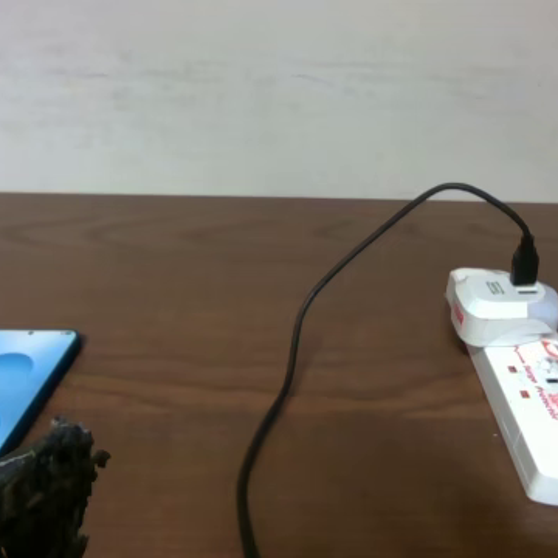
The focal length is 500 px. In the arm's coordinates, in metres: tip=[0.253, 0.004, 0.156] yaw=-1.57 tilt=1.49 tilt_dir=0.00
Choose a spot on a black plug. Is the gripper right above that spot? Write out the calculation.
Black plug: pixel (524, 256)
Going straight down, the gripper lands: below the image
Offset right in the image ~ 0.134 m
Offset up in the image ~ 0.233 m
Image right, in the arm's axes = (cos(yaw), sin(yaw)) = (cos(-1.57), sin(-1.57)) = (0.001, -1.000)
Image up, in the arm's axes = (-sin(yaw), cos(yaw)) = (1.000, 0.001)
Move = offset right * image right + offset up * image up = 0.134 * (0.001, -1.000) + 0.233 * (1.000, 0.001) = (0.233, -0.134) m
Goal = tip + move = (0.253, 0.004) + (0.233, -0.134) = (0.486, -0.130) m
Length of the move = sqrt(0.233**2 + (-0.134)**2) = 0.269 m
Lined up (within 0.02 m)? 0.269 >= 0.02, so no
